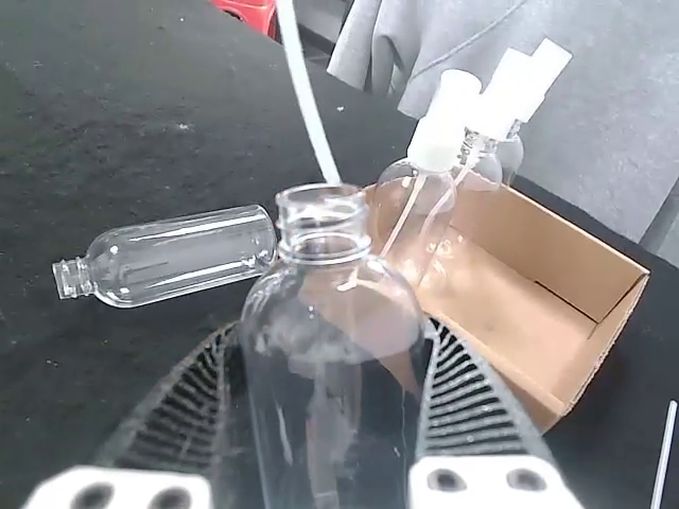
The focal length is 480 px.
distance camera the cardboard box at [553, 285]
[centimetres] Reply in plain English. It's about 32.1 cm away.
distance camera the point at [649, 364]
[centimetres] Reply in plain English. It's about 29.2 cm away.
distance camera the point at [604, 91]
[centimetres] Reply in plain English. It's about 55.2 cm away.
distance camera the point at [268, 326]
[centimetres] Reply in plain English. It's about 10.7 cm away.
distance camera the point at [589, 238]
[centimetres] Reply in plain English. It's about 30.1 cm away.
